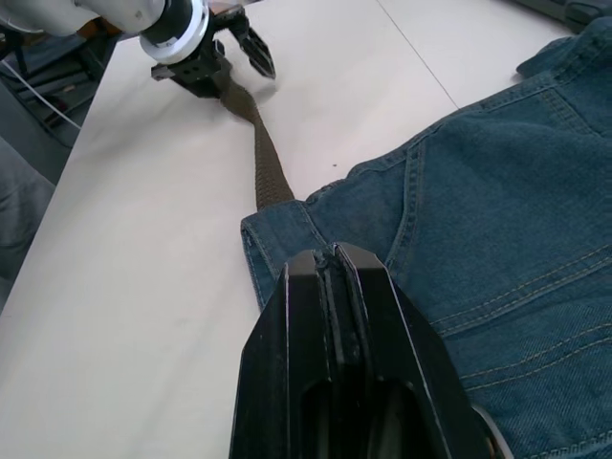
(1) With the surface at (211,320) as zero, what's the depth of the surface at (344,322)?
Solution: -0.182 metres
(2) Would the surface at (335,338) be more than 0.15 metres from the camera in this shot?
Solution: no
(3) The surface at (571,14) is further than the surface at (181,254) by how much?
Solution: 0.074 metres
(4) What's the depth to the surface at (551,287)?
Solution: 0.203 metres
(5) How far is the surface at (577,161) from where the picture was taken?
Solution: 0.244 metres
